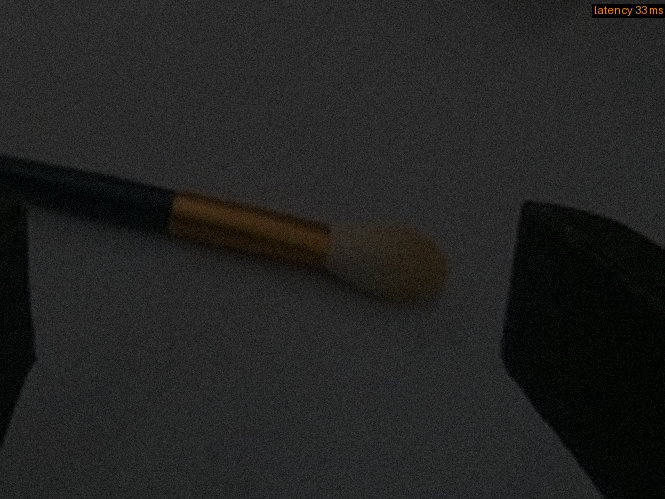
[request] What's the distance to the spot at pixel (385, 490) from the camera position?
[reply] The spot at pixel (385, 490) is at a depth of 19.6 cm.
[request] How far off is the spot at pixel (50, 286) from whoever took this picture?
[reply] The spot at pixel (50, 286) sits 20.1 cm from the camera.
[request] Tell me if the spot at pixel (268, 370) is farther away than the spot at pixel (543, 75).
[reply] no
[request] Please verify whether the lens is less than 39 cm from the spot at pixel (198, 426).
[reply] yes
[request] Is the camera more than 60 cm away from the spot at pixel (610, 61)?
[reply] no
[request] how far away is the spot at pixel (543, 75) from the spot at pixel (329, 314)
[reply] The spot at pixel (329, 314) and the spot at pixel (543, 75) are 15.7 cm apart.
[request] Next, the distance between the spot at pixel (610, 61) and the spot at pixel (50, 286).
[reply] Measured point to point, the spot at pixel (610, 61) and the spot at pixel (50, 286) are 25.2 cm apart.
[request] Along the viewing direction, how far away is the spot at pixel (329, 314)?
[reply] From the viewpoint of this photo, the spot at pixel (329, 314) is 22.3 cm away.
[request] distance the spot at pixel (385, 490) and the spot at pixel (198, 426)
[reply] Measured point to point, the spot at pixel (385, 490) and the spot at pixel (198, 426) are 4.9 cm apart.
